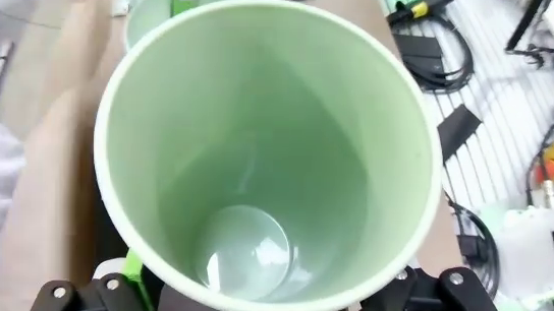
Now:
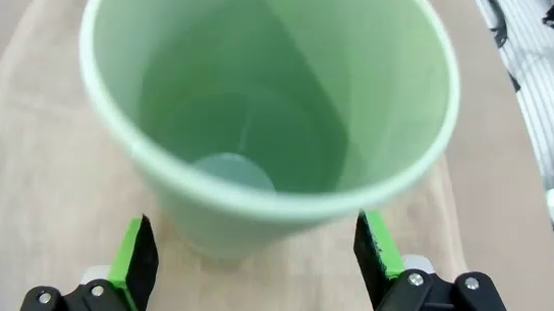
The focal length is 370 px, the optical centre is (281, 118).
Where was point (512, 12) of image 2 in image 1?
[482, 42]
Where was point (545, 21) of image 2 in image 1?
[505, 51]
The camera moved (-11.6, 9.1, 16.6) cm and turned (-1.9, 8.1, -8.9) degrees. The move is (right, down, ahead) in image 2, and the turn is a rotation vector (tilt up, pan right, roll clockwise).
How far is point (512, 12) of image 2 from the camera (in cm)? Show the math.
In image 1: (482, 42)
Lens distortion: too large to triangulate
Estimated depth ≈ 68.2 cm
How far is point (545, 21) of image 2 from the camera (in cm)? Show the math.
In image 1: (505, 51)
Lens distortion: too large to triangulate
Estimated depth ≈ 57.7 cm
